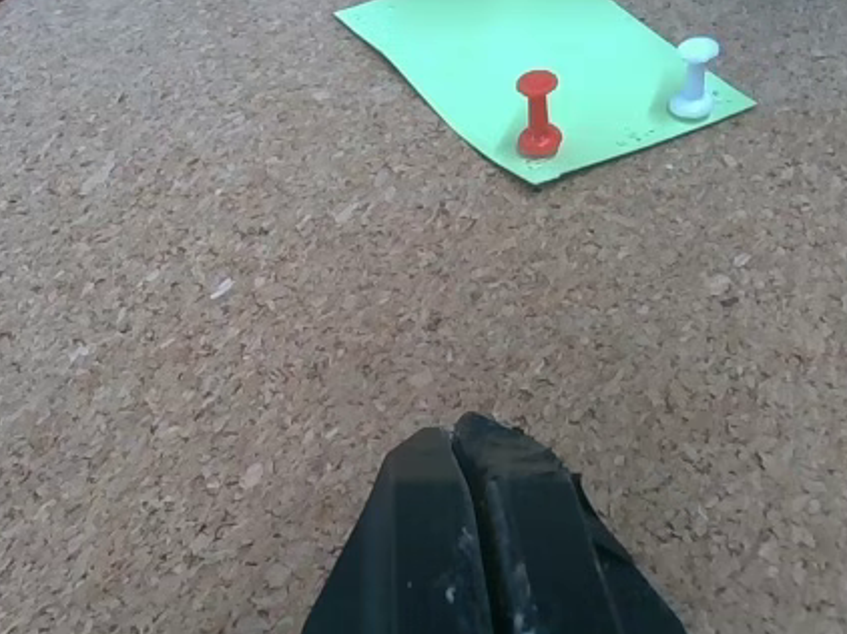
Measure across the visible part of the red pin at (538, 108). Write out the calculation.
Physical size: about 1.4 cm
Edge pixels: (537, 71), (540, 157)
Size in pixels = sqrt((540 - 537)^2 + (157 - 71)^2) = 86 px
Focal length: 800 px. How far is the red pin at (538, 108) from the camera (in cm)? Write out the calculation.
Depth = focal length * physical size / size in pixels = 800 * 1.4 / 86 = 13.0 cm
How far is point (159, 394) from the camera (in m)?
0.117
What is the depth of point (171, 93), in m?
0.163
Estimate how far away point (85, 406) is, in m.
0.117
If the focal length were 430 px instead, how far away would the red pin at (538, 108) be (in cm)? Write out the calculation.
Depth = focal length * physical size / size in pixels = 430 * 1.4 / 86 = 7.0 cm
